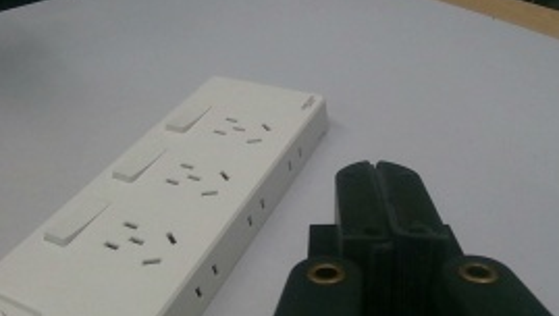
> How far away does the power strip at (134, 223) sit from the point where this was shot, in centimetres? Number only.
21.9
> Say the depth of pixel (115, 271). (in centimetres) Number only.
19.8
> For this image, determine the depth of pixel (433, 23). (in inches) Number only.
15.8
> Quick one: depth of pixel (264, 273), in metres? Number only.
0.219
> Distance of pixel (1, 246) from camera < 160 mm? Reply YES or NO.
NO
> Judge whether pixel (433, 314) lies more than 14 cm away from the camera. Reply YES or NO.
NO
